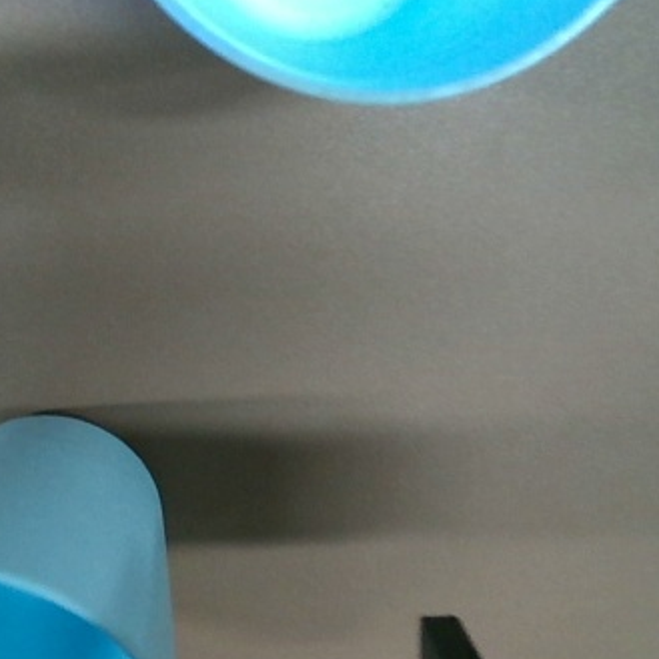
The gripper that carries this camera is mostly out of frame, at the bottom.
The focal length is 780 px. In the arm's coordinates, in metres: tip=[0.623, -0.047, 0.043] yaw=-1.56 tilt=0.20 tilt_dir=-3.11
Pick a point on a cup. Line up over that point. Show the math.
Cup: at (31, 539)
Going straight down, the gripper lands at: (200, 629)
Offset right in the image ≈ -0.029 m
Offset up in the image ≈ 0.031 m
Image right, in the arm's axes = (cos(yaw), sin(yaw)) = (cos(-1.56), sin(-1.56)) = (0.011, -1.000)
Image up, in the arm's axes = (-sin(yaw), cos(yaw)) = (1.000, 0.011)
Move = offset right × image right + offset up × image up = -0.029 × (0.011, -1.000) + 0.031 × (1.000, 0.011) = (0.031, 0.029) m
New position = tip + move = (0.623, -0.047) + (0.031, 0.029) = (0.654, -0.018) m
Distance to move = √(0.031² + 0.029²) = 0.042 m
Lined up to begin with (within 0.02 m)? 0.042 ≥ 0.02, so no
